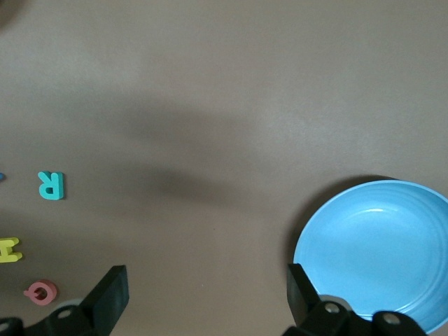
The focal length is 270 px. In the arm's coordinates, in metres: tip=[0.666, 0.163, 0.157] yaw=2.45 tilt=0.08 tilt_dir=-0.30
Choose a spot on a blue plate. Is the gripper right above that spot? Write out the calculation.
Blue plate: at (372, 248)
Going straight down, the gripper lands at: (224, 199)
Offset right in the image ~ 0.174 m
Offset up in the image ~ -0.058 m
Image right, in the arm's axes = (cos(yaw), sin(yaw)) = (cos(2.45), sin(2.45)) = (-0.770, 0.638)
Image up, in the arm's axes = (-sin(yaw), cos(yaw)) = (-0.638, -0.770)
Move = offset right * image right + offset up * image up = 0.174 * (-0.770, 0.638) + (-0.058) * (-0.638, -0.770) = (-0.097, 0.156) m
Goal = tip + move = (0.666, 0.163) + (-0.097, 0.156) = (0.569, 0.319) m
Distance to move = sqrt((-0.097)**2 + 0.156**2) = 0.184 m
Lined up (within 0.02 m)? 0.184 >= 0.02, so no
